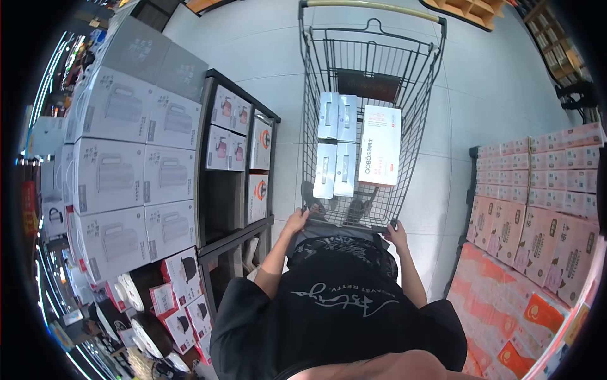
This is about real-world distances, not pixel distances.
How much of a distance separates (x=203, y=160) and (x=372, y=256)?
2.326ft

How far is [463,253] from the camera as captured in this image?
1137 millimetres

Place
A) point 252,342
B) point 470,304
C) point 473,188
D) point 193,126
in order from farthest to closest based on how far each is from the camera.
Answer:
point 473,188, point 470,304, point 193,126, point 252,342

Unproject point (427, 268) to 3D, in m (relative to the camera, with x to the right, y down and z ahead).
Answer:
(0.957, 0.659, 1.368)

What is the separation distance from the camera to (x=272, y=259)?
1.665 feet

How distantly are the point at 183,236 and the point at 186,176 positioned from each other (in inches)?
9.14

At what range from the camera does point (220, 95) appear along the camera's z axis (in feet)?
2.370

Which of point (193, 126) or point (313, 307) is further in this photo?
point (193, 126)

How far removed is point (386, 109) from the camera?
689 mm

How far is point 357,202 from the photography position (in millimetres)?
1446

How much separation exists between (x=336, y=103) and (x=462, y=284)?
152.1 centimetres

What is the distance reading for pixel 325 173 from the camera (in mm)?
739

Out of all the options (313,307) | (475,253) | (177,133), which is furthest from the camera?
(475,253)

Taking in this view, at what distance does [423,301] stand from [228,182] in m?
1.073

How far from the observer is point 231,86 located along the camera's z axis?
0.787 m

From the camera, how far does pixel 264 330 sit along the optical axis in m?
0.200

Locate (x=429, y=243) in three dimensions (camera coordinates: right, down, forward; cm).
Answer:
(93.1, 42.4, 134.3)

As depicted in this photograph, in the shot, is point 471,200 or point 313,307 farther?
point 471,200

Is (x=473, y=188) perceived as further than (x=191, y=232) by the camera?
Yes

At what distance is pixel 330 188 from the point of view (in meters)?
0.737

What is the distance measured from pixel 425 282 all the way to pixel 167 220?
1.872 metres

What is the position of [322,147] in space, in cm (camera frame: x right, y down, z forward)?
(2.9, -17.0, 74.6)

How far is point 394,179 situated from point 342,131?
0.887 ft
